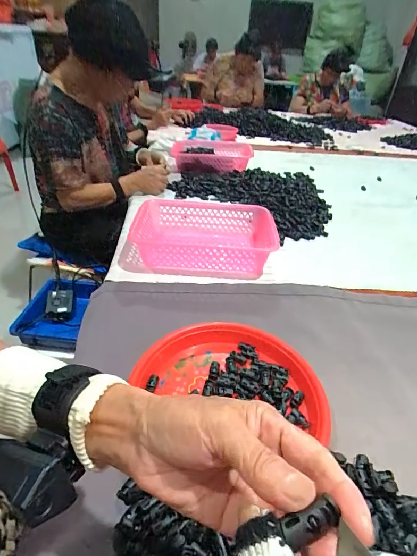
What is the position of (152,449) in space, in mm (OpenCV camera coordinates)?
(-32, 98, 186)

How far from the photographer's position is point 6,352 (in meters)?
0.286

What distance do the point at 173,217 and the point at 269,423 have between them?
691 mm

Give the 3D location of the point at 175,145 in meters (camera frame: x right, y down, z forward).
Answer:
(-0.136, -0.545, 1.341)

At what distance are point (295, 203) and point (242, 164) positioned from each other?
14.22 inches

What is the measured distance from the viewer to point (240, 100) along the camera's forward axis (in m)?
2.475

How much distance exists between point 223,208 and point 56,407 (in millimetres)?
682

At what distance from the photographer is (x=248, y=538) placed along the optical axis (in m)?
0.139

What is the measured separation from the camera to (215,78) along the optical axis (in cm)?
243.6

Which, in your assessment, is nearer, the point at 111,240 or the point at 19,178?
the point at 111,240

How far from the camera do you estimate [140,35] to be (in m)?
0.810

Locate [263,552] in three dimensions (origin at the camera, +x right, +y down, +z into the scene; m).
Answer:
(0.023, 0.112, 0.134)

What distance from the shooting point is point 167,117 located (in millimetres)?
1903

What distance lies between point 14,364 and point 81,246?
2.889 ft

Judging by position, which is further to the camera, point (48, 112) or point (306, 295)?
point (48, 112)

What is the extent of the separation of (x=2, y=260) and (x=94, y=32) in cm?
150.3

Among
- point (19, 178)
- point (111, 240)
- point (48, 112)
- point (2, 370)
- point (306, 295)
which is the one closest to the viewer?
point (2, 370)

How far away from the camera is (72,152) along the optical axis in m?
0.893

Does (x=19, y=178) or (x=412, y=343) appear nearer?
(x=412, y=343)

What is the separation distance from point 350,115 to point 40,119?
226.0 centimetres

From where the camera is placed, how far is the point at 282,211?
3.010ft

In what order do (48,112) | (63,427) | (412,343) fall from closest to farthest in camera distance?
(63,427), (412,343), (48,112)

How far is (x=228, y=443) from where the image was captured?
0.163m
